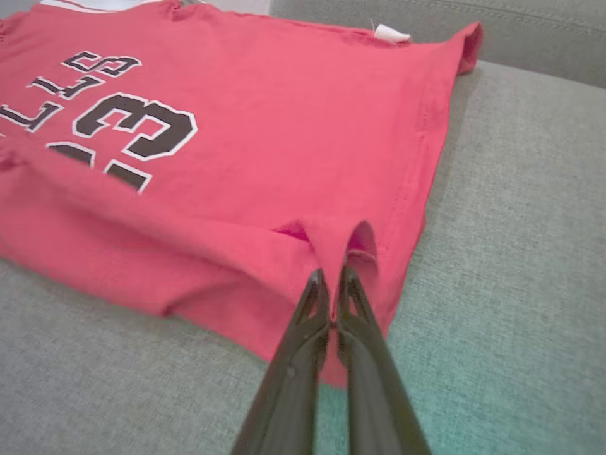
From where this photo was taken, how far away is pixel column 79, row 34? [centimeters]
27.7 cm.
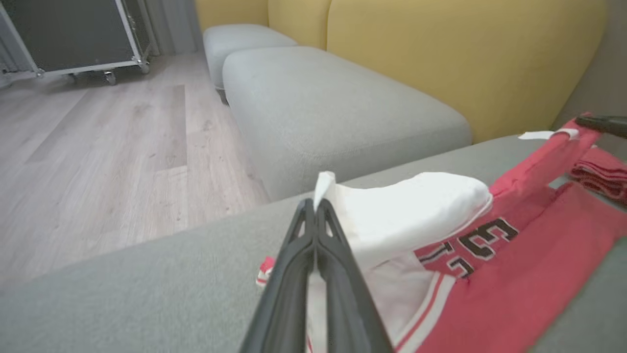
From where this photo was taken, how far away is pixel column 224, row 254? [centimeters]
27.0 cm.
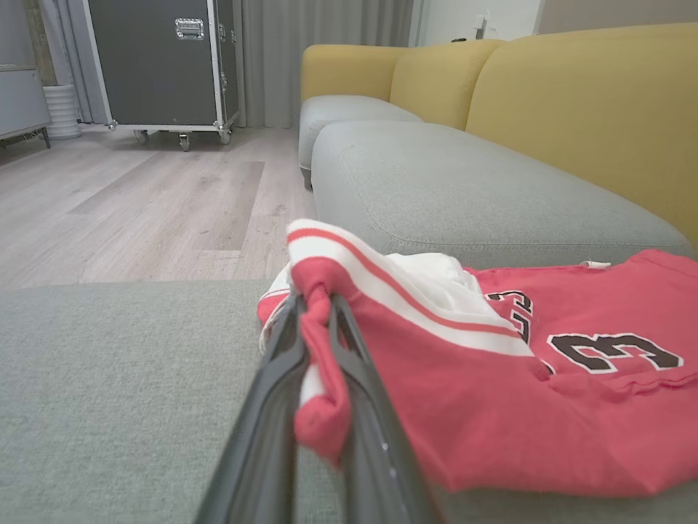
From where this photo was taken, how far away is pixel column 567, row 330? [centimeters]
26.8 cm.
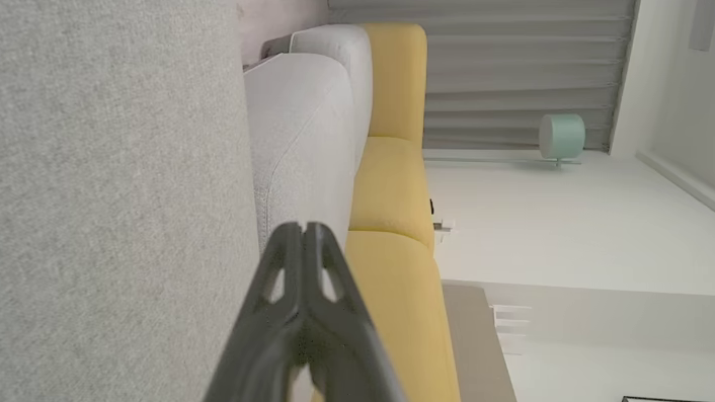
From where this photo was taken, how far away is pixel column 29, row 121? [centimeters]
12.9 cm.
